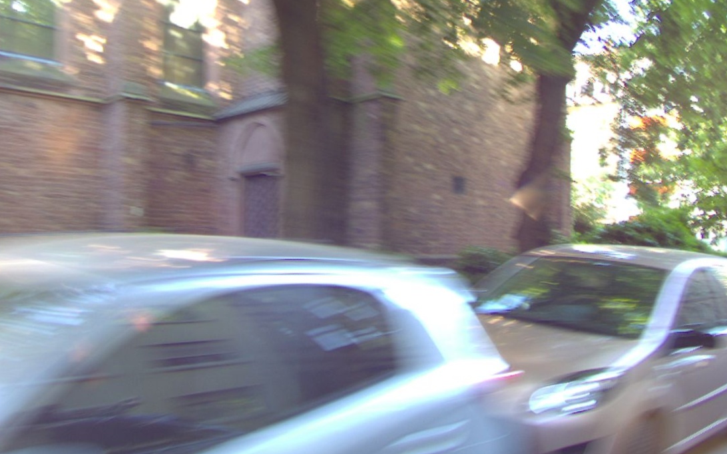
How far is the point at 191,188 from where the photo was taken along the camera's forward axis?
20011 mm

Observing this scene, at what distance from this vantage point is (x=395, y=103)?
17679 mm

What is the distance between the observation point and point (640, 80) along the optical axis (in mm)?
17451

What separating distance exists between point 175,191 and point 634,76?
1285 centimetres

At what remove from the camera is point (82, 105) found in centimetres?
1748

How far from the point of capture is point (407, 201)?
20.0 metres

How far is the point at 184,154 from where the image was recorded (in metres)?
19.9

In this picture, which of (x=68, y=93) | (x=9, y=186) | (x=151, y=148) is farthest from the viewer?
(x=151, y=148)

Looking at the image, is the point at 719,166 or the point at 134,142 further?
the point at 719,166

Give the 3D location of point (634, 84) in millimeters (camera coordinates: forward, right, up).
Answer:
(17490, 6693, 3398)

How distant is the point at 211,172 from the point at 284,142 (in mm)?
12625

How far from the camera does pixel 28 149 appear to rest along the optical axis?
53.9ft

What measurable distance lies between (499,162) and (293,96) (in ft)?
52.6

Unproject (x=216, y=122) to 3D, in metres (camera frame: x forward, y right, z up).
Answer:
(20.59, -4.68, 3.18)

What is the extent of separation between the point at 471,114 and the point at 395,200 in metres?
4.78

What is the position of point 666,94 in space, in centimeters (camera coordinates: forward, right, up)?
(1706, 724, 307)

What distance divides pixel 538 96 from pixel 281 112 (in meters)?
6.08

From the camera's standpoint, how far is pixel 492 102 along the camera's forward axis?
2314 cm

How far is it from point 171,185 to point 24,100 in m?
4.77

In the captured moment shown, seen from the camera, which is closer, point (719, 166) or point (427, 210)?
point (427, 210)

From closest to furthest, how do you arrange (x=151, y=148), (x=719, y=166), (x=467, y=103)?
(x=151, y=148) < (x=467, y=103) < (x=719, y=166)

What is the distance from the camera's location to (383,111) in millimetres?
17368

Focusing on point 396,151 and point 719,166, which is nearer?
point 396,151
